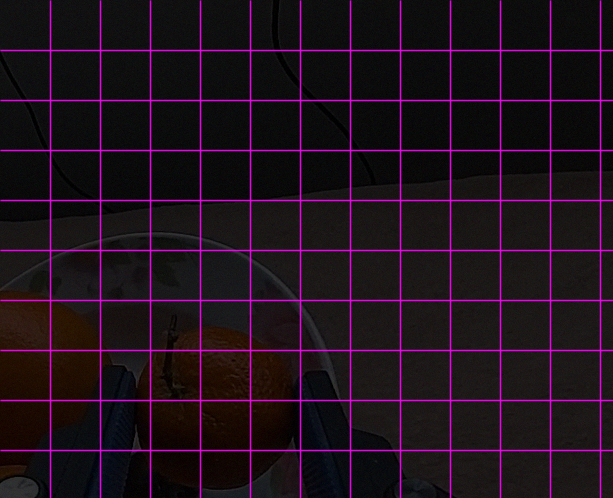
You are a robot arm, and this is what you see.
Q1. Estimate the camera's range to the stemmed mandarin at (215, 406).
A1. 109 millimeters.

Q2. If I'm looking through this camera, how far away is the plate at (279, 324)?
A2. 176 millimeters.

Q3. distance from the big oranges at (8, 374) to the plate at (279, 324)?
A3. 85 millimeters.

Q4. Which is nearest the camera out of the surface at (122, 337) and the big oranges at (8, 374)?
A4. The big oranges at (8, 374).

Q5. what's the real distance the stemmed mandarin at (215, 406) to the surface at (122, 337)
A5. 113 millimeters.

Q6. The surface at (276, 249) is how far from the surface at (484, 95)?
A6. 197 millimeters.

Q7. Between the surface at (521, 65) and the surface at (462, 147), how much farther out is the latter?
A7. 54 millimeters.

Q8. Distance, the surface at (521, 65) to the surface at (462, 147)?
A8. 75 millimeters.

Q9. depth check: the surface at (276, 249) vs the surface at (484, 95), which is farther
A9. The surface at (484, 95).

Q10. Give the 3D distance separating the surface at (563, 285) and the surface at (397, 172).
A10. 229 millimeters.

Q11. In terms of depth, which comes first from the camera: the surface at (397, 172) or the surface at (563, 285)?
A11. The surface at (563, 285).

